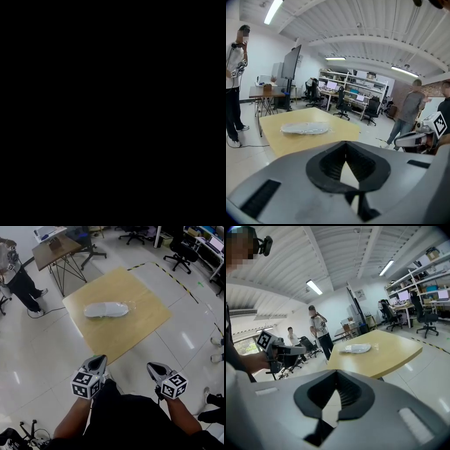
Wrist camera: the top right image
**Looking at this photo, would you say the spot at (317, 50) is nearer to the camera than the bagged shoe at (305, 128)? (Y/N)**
N

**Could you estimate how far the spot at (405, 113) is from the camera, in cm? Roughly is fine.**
100 cm

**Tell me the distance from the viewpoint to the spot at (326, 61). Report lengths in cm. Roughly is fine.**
398 cm

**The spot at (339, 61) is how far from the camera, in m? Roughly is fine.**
3.73 m

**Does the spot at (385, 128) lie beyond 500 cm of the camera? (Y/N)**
N

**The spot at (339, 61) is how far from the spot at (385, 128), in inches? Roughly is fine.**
179 in

